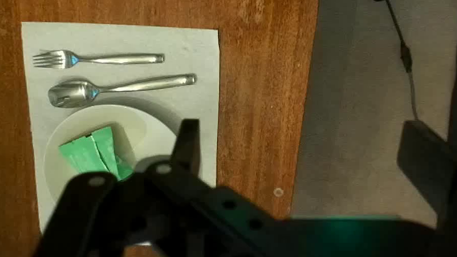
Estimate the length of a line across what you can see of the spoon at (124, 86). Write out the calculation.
Physical size ≈ 21.5 cm
Edges: (49, 97), (196, 76)
Apparent size = √((196 - 49)² + (97 - 76)²) = 148 px
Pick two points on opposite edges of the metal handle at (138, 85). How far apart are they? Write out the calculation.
Physical size ≈ 13.8 cm
Edges: (101, 90), (196, 78)
Apparent size = √((196 - 101)² + (90 - 78)²) = 96 px
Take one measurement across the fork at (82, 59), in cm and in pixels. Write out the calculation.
Physical size ≈ 19.0 cm
Edges: (33, 59), (164, 59)
Apparent size = 164 - 33 = 131 px
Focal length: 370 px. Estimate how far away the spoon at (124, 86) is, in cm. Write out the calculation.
Depth = focal length · physical size / apparent size = 370 · 21.5 / 148 = 53.8 cm
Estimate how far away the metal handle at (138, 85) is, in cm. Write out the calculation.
Depth = focal length · physical size / apparent size = 370 · 13.8 / 96 = 53.2 cm
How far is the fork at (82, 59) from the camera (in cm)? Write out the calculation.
Depth = focal length · physical size / apparent size = 370 · 19.0 / 131 = 53.7 cm
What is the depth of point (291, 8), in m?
0.504
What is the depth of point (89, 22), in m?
0.521
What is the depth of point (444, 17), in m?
1.208
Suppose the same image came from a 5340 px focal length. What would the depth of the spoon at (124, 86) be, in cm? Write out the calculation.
Depth = focal length · physical size / apparent size = 5340 · 21.5 / 148 = 775.7 cm
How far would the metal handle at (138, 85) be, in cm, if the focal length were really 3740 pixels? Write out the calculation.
Depth = focal length · physical size / apparent size = 3740 · 13.8 / 96 = 537.6 cm
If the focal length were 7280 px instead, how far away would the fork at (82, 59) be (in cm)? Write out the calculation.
Depth = focal length · physical size / apparent size = 7280 · 19.0 / 131 = 1055.9 cm
